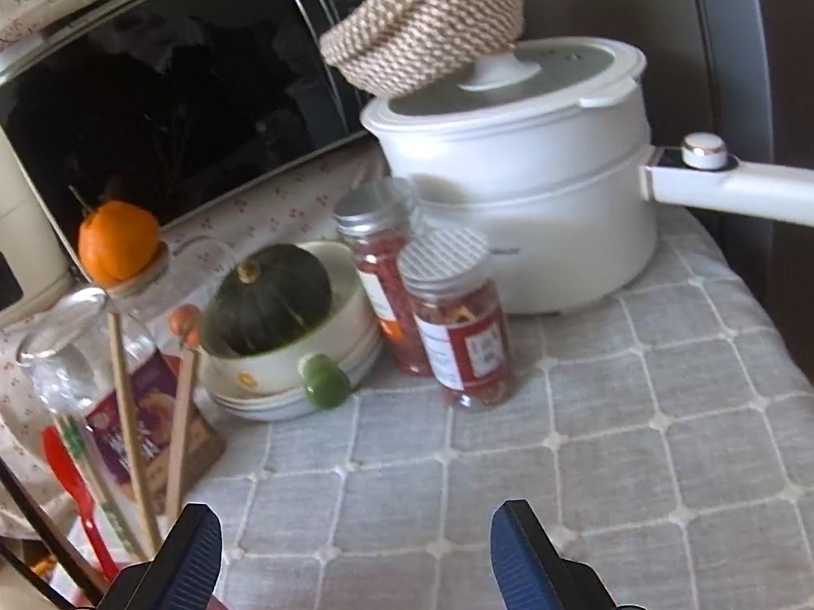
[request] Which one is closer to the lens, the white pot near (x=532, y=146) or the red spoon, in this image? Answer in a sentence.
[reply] Between the white pot near (x=532, y=146) and the red spoon, the one more in the foreground is the red spoon.
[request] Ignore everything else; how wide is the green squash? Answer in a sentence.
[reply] Edge to edge, the green squash spans 10.2 cm.
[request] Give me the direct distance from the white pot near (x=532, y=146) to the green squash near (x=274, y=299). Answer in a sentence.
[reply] The Euclidean distance from the white pot near (x=532, y=146) to the green squash near (x=274, y=299) measures 21.8 cm.
